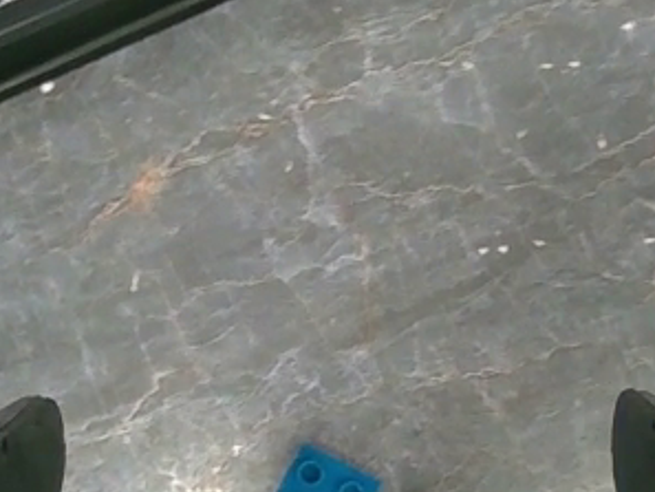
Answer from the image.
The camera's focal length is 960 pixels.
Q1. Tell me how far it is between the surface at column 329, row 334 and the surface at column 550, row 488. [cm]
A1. 9.6cm

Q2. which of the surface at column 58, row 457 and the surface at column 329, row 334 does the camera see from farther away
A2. The surface at column 329, row 334

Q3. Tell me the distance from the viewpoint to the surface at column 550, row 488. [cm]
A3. 33.4cm

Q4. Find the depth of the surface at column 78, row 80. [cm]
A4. 37.0cm

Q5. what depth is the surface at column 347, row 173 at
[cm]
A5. 36.0cm

